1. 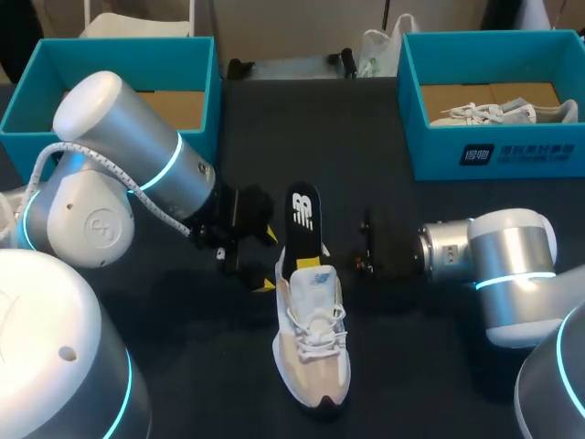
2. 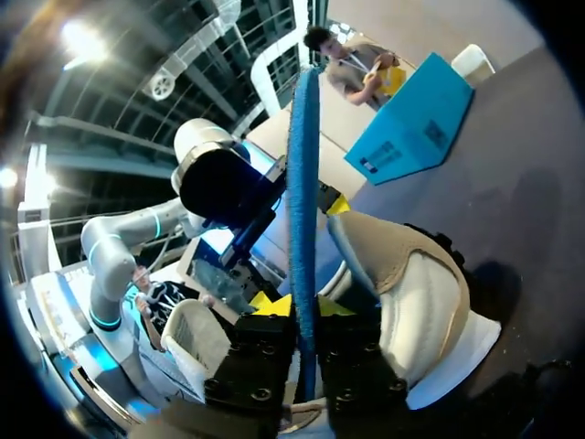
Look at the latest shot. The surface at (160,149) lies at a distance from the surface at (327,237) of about 518 cm.
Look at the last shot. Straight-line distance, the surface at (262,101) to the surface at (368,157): 531 cm.
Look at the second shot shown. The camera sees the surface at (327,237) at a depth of 75 cm.
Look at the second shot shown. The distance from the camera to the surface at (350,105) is 201 cm.
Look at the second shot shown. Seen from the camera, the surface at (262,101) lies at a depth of 446 cm.
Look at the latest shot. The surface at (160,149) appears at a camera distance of 363 cm.
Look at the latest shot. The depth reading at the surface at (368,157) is 47 cm.
